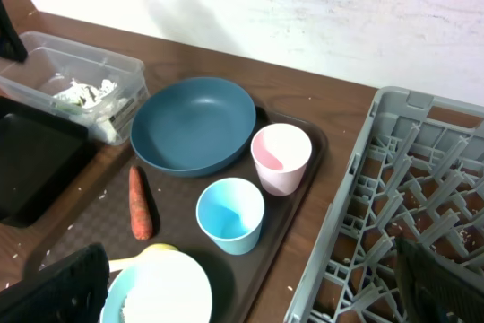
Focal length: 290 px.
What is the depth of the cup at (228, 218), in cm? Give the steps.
Physical span ≈ 8.4 cm
Edges: (210, 237), (258, 189)
Span in the image = √((258 − 210)² + (237 − 189)²) = 68 px
Distance = focal length × physical span / span in the image = 290 × 8.4 / 68 = 35.8 cm
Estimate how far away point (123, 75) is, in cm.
53.0
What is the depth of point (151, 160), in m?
0.441
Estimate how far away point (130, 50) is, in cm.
68.7
